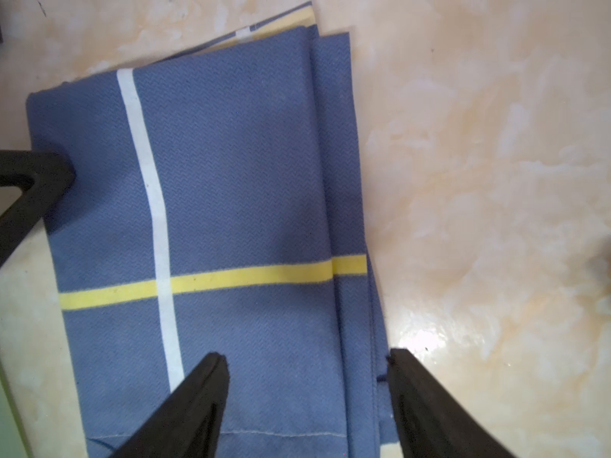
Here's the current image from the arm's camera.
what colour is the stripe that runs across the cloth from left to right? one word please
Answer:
yellow
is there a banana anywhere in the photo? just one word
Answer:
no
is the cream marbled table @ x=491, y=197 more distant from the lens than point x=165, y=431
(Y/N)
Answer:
Y.
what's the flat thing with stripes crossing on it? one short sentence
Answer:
it's a folded piece of fabric.
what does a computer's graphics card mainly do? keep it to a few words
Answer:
renders images for the display
